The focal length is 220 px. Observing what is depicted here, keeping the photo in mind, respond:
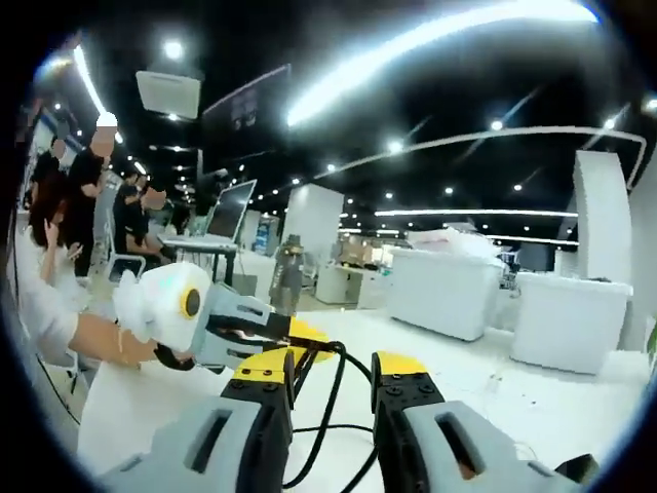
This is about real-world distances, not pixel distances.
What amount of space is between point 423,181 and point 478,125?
6.957 feet

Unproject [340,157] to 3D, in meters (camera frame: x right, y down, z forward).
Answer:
(0.040, -1.764, 4.046)

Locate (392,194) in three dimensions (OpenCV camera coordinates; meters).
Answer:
(1.351, -1.298, 5.179)

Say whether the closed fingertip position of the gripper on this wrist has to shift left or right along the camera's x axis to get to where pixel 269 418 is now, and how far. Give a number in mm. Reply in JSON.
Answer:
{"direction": "left", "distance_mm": 32}

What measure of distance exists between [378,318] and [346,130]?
10.535 ft

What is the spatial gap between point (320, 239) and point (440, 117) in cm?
378.1

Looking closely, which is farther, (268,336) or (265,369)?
(268,336)

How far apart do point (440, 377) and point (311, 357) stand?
0.332 m

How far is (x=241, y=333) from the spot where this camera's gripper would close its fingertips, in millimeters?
127

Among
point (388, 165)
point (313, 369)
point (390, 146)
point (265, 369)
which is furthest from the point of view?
point (388, 165)

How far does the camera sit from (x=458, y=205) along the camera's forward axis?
4.633 metres

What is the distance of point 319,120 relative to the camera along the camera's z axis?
3009 millimetres

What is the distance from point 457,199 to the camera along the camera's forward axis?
446.9cm

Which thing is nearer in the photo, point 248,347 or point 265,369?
point 265,369

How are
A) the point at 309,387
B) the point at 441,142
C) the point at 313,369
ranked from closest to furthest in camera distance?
the point at 309,387
the point at 313,369
the point at 441,142

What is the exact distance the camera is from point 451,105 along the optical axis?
2.009m

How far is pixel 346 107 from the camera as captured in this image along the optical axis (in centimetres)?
260.2

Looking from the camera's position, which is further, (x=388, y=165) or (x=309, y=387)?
(x=388, y=165)

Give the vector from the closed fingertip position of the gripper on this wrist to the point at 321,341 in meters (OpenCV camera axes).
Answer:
(-0.027, 0.035, 0.065)

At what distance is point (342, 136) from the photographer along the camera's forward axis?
10.969 feet

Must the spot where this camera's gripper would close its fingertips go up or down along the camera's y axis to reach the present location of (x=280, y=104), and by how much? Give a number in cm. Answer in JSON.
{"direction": "up", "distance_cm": 54.8}

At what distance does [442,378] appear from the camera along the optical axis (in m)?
0.343

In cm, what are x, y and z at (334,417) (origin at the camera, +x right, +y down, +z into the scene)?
(-0.5, 22.6, 22.2)

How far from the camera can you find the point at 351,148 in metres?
3.664

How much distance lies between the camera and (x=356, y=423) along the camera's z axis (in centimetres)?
21.3

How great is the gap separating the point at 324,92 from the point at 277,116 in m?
1.808

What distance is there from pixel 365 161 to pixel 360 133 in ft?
2.267
